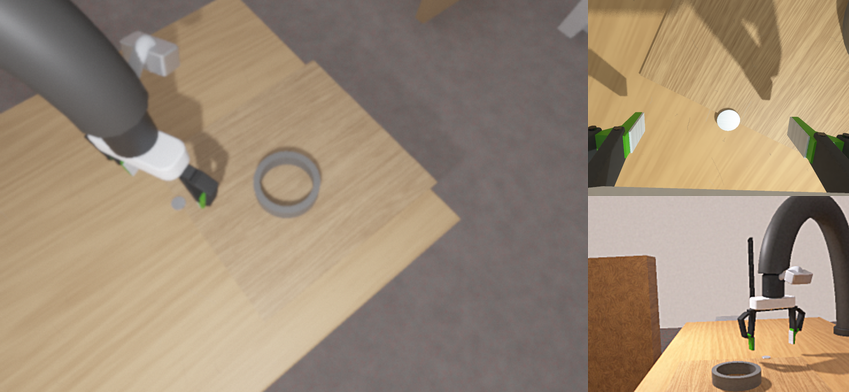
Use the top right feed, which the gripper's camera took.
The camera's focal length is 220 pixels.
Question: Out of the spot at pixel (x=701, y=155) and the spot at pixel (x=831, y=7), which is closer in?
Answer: The closer one is the spot at pixel (x=831, y=7).

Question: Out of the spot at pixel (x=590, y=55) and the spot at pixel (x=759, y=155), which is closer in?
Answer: The closer one is the spot at pixel (x=590, y=55).

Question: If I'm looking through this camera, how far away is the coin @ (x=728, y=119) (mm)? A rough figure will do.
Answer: Maybe 196 mm.

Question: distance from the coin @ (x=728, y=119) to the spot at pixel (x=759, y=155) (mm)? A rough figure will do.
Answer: Around 51 mm.

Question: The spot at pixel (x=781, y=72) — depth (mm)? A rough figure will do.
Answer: Approximately 187 mm.

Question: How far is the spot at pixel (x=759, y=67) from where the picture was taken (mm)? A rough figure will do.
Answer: I'd estimate 184 mm.

